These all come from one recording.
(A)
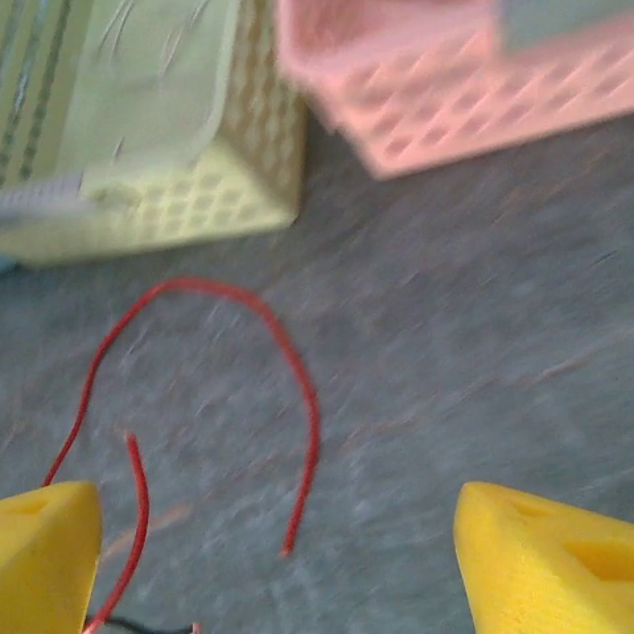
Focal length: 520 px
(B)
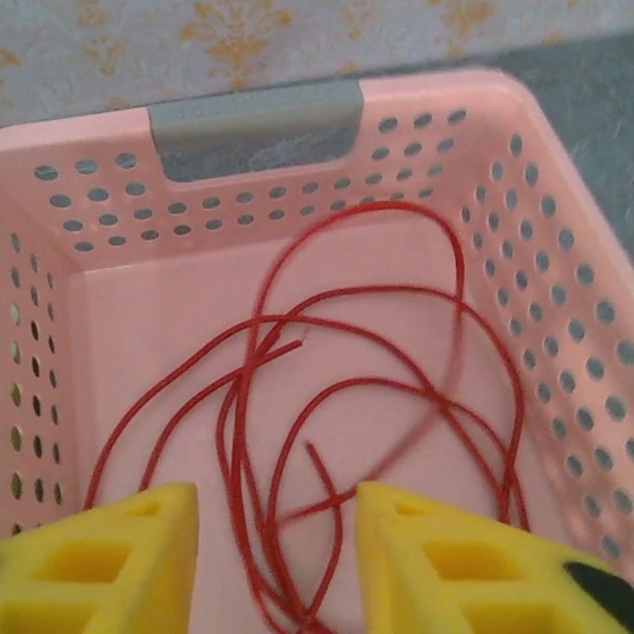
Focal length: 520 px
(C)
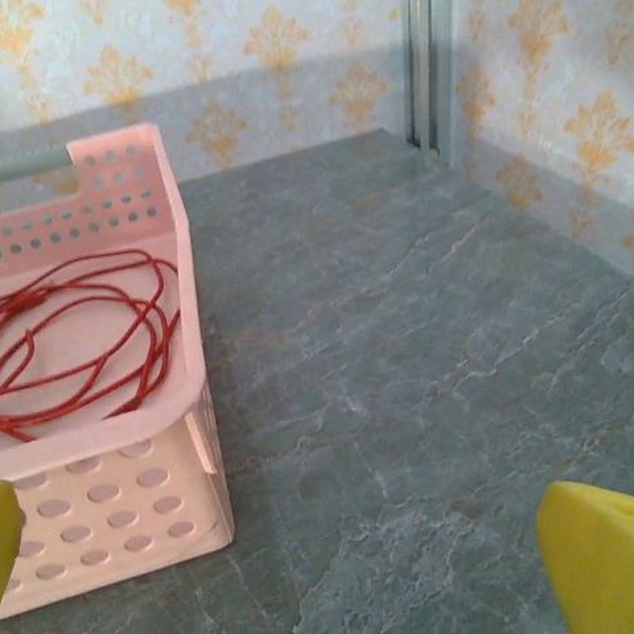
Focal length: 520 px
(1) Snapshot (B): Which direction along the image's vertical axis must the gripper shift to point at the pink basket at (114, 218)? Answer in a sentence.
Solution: Camera frame says up.
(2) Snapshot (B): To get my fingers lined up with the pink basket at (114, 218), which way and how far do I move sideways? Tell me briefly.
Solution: Looks like 0.070 m to the left.
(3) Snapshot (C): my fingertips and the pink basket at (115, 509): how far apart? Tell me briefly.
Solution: Close to 0.077 m.
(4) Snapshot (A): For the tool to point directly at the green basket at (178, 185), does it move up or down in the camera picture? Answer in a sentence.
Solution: The gripper should go up.
